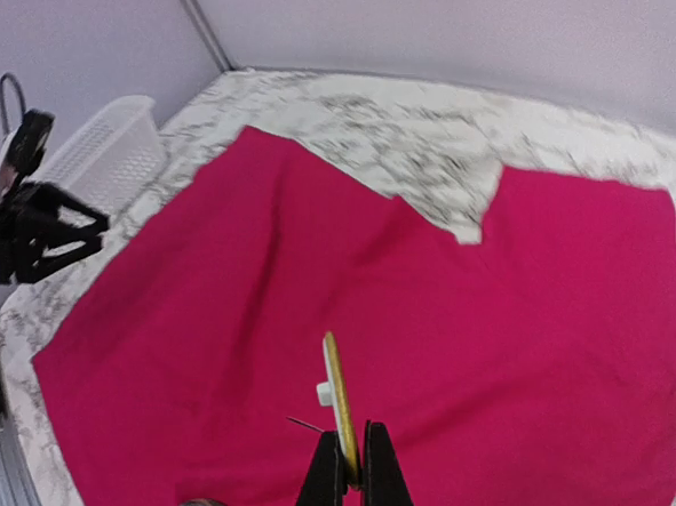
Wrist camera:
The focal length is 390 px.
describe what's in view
A wrinkled bright pink cloth is spread on a marble-patterned surface, with a thin gold-coloured item at the black gripper tips, a white basket-like container at the left and another black gripper near it.
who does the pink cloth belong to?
Can't tell who owns it from a photo.
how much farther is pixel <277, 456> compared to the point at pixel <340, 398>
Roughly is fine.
Approx. 16 cm
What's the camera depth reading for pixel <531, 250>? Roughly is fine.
Approx. 29 cm
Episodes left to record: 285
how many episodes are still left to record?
There are 285 episodes left.
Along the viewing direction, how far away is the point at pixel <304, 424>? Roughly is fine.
Approx. 27 cm
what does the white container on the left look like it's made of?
It looks like plastic.
